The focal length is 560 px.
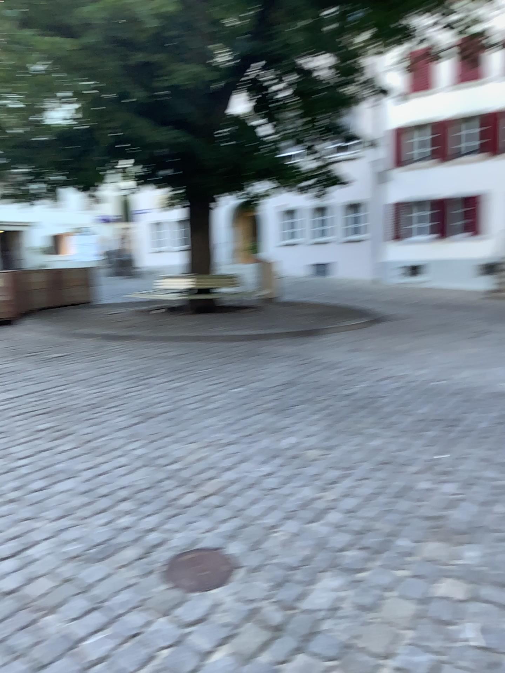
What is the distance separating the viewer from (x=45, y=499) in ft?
9.74

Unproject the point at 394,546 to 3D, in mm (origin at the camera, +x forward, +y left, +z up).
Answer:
(2441, -627, -955)

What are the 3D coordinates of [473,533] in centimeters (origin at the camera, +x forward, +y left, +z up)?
(252, -101, -93)

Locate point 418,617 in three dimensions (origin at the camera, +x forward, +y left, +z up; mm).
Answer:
(1980, -593, -1027)

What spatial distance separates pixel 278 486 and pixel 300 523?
0.43 meters

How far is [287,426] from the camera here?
4141mm

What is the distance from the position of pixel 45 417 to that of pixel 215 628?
9.46 ft

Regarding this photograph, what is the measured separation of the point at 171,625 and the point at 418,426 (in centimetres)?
264

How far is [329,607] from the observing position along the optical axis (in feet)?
6.75

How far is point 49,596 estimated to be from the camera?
2143mm

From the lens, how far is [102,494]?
303 centimetres

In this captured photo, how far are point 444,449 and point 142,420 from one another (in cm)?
220

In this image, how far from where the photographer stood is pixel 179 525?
8.80 ft

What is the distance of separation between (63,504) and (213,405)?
1903 millimetres

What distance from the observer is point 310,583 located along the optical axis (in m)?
2.20

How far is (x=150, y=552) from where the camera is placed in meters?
2.45

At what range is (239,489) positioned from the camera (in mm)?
3070
